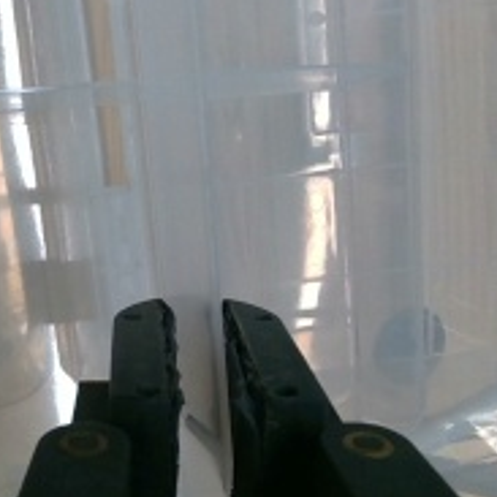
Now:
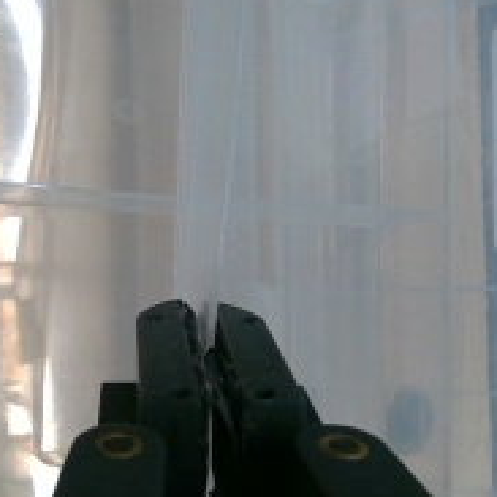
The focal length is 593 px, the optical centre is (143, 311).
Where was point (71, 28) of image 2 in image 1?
out of view
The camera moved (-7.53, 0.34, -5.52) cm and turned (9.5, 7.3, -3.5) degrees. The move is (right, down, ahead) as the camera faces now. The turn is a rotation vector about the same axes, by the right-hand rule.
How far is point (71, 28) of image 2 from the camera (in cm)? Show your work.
In image 1: out of view, so can't triangulate
Depth by eye ≈ 30.4 cm
